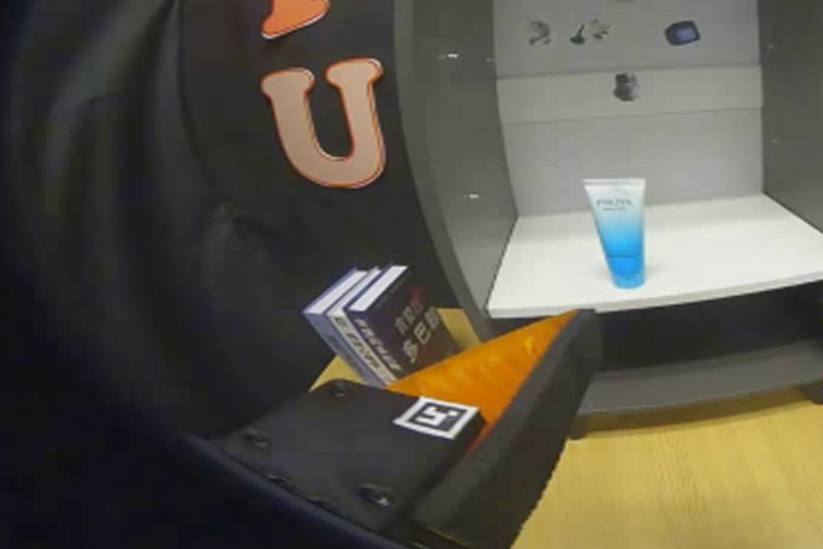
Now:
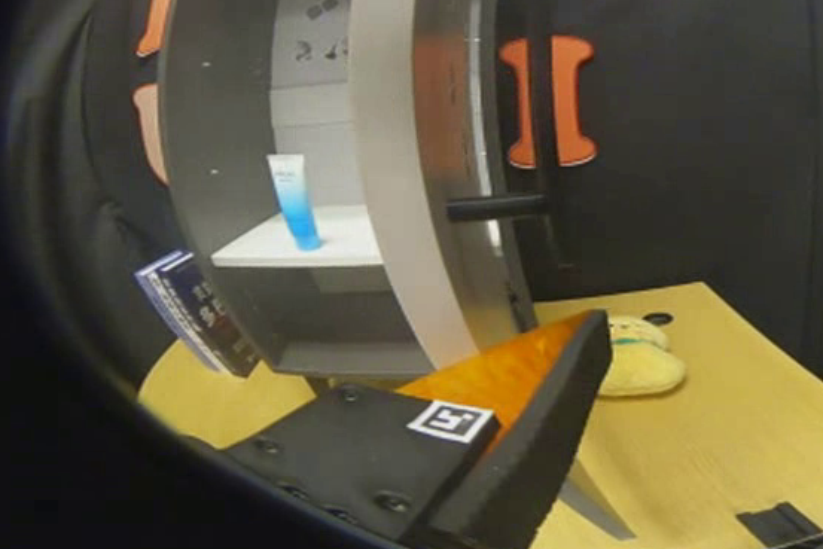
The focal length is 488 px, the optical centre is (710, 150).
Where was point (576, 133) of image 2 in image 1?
out of view
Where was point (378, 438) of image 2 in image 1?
on the gripper
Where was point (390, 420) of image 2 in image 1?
on the gripper
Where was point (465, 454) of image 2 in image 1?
on the gripper
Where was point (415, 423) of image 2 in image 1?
on the gripper
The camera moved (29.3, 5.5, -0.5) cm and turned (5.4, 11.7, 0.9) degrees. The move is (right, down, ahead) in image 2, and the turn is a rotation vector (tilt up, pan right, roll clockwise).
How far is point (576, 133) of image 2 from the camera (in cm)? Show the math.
In image 1: out of view, so can't triangulate
Depth: about 96.3 cm
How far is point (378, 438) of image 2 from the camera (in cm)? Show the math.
In image 1: it moves with the camera, so can't triangulate
Depth: about 5.7 cm
